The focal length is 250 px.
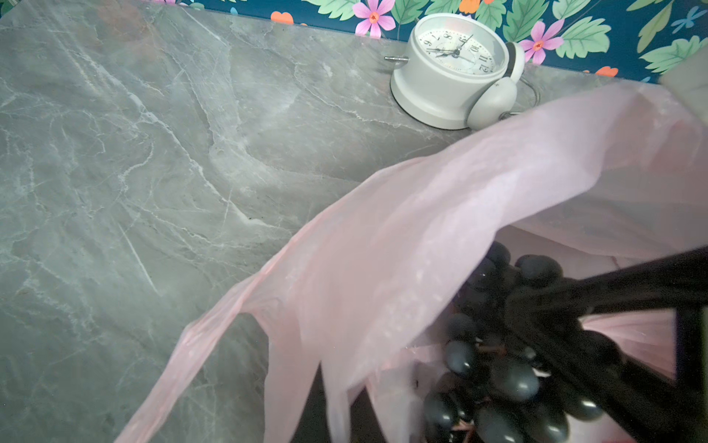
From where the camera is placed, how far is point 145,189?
0.676ft

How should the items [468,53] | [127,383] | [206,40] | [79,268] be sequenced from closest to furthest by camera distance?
[127,383], [79,268], [468,53], [206,40]

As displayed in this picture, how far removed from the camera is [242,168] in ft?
0.738

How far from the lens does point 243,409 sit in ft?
0.497

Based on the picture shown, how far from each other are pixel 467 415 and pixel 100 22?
493 millimetres

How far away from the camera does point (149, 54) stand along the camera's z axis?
0.276 metres

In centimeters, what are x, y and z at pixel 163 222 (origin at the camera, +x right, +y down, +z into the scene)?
(-13.9, 0.0, 19.6)

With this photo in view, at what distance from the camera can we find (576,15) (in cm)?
33.5

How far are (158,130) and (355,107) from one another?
0.195 meters

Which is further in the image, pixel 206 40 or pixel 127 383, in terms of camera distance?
pixel 206 40

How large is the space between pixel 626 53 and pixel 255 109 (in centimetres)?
53.8

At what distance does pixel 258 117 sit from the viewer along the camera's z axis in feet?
0.830

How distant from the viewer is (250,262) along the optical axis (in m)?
0.190

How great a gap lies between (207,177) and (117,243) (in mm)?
78

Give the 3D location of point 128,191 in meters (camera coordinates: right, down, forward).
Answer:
(-0.174, -0.024, 0.204)

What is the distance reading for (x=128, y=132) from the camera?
22.9cm

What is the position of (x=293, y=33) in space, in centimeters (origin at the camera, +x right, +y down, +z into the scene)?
(-6.1, -22.9, 32.2)

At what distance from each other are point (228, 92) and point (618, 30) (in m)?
0.526

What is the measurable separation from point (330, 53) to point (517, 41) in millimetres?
280

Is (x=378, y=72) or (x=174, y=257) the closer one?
(x=174, y=257)

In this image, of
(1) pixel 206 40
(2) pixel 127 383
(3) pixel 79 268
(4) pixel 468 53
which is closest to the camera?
(2) pixel 127 383

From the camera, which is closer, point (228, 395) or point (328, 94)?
point (228, 395)

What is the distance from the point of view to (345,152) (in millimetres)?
246
